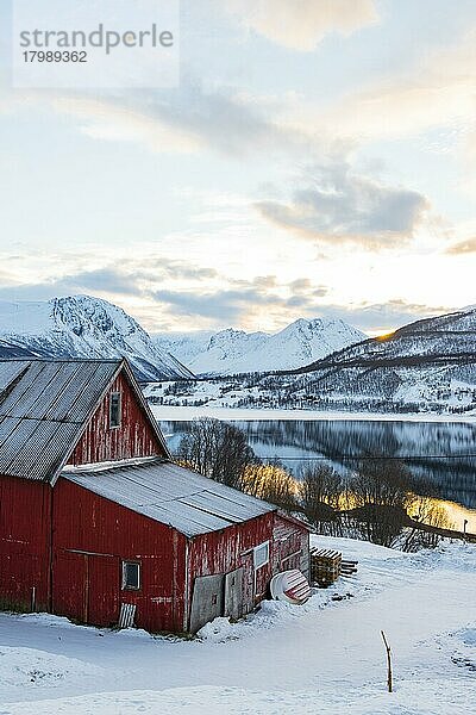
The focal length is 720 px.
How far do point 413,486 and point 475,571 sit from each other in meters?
40.4

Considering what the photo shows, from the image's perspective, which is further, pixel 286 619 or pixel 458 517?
pixel 458 517

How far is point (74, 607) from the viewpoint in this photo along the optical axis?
2019 centimetres

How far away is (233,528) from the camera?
2139 cm

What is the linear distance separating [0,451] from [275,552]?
9623 millimetres

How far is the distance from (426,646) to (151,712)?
8952 millimetres

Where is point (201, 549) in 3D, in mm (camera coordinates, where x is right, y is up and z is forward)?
(-999, -5289, 19703)

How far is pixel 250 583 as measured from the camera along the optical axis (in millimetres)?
22297

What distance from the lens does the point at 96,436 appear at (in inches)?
902

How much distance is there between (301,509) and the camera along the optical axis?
175 ft

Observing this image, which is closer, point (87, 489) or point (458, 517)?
point (87, 489)

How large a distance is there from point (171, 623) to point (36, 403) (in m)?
8.73

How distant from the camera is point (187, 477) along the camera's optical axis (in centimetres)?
2528

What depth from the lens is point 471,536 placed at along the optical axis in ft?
151

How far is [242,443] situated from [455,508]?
2018cm

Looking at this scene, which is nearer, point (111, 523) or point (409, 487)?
point (111, 523)

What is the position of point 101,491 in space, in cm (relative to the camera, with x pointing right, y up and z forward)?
(-388, -381, 2038)

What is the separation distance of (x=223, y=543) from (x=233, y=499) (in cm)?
328

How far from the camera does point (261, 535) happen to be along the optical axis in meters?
23.3

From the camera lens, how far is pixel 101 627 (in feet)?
64.3

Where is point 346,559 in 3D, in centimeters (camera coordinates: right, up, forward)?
(458, -849, 3012)

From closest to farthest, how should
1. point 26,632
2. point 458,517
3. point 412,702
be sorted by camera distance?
point 412,702
point 26,632
point 458,517

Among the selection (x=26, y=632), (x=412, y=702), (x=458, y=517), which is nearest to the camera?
(x=412, y=702)
